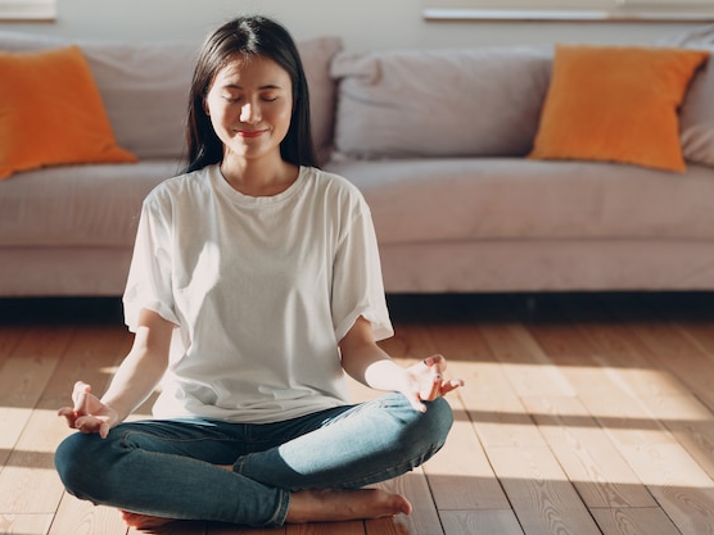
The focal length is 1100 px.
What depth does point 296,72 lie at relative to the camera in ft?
6.22

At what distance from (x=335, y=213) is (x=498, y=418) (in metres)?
0.78

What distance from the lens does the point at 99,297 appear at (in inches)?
139

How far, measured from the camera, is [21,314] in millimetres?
3271

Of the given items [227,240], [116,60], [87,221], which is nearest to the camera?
[227,240]

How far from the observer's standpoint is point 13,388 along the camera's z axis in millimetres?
2625

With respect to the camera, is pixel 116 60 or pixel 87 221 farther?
pixel 116 60

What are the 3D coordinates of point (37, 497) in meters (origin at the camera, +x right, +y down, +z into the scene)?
(-0.58, 0.42, 2.01)

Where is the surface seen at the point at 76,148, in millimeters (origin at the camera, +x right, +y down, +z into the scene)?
(-822, -350, 3219)

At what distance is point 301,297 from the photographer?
1.88 meters

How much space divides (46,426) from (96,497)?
73 cm

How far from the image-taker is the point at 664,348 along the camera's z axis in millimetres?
3008

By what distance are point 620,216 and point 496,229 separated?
1.17 feet

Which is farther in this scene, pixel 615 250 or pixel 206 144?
pixel 615 250

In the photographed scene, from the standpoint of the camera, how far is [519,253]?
3.13 metres

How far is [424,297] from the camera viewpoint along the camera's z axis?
11.7 feet

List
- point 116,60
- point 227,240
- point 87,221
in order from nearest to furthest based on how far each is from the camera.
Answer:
point 227,240 → point 87,221 → point 116,60

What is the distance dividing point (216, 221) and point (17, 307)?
1.66 m

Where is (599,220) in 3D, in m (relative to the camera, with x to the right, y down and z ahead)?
(0.68, -0.13, 3.10)

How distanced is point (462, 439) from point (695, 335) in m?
1.11

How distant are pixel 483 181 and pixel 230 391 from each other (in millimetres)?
1423

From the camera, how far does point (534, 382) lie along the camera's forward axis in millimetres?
2711

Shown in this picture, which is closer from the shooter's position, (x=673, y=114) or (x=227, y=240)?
(x=227, y=240)
